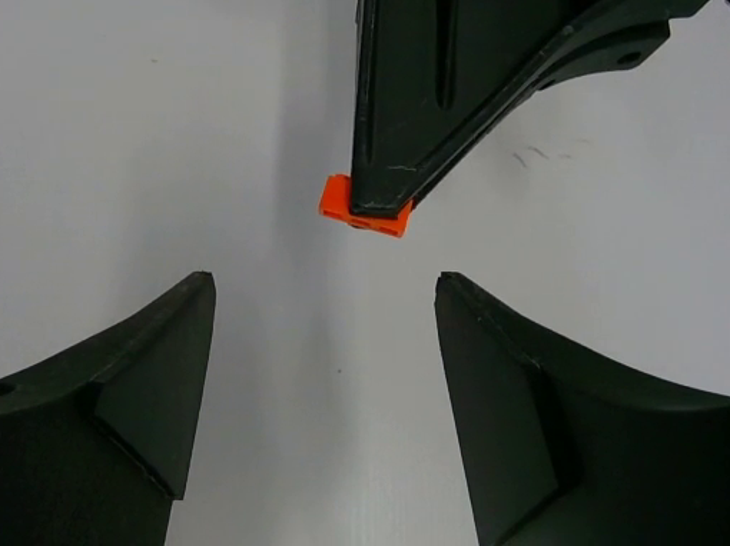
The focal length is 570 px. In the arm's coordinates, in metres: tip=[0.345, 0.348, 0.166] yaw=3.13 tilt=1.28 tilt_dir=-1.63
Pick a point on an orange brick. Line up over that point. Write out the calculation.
Orange brick: at (335, 197)
Spot straight below the gripper: (269, 379)
Offset right in the image ~ 0.002 m
Offset up in the image ~ 0.022 m
Image right, in the arm's axes = (cos(yaw), sin(yaw)) = (cos(3.13), sin(3.13)) = (-1.000, 0.012)
Image up, in the arm's axes = (-sin(yaw), cos(yaw)) = (-0.012, -1.000)
Move = offset right * image right + offset up * image up = 0.002 * (-1.000, 0.012) + 0.022 * (-0.012, -1.000) = (-0.002, -0.022) m
New position = tip + move = (0.345, 0.348) + (-0.002, -0.022) = (0.343, 0.326) m
Length of the move = sqrt((-0.002)**2 + (-0.022)**2) = 0.022 m
Lined up already (within 0.02 m)? 0.022 >= 0.02, so no
